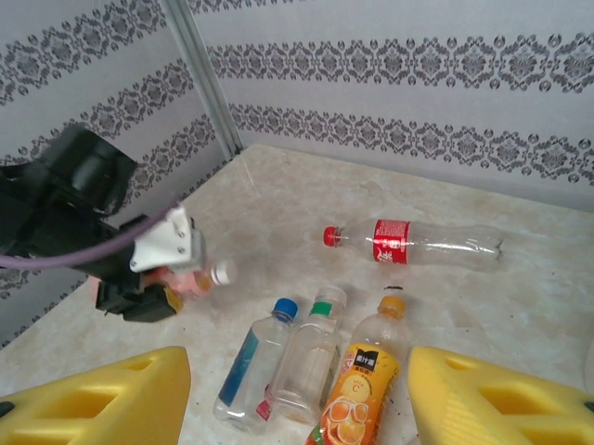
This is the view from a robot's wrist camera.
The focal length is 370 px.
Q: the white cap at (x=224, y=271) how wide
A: Approximately 3.2 centimeters.
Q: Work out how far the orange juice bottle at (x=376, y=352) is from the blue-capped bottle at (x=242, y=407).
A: Approximately 15.9 centimeters.
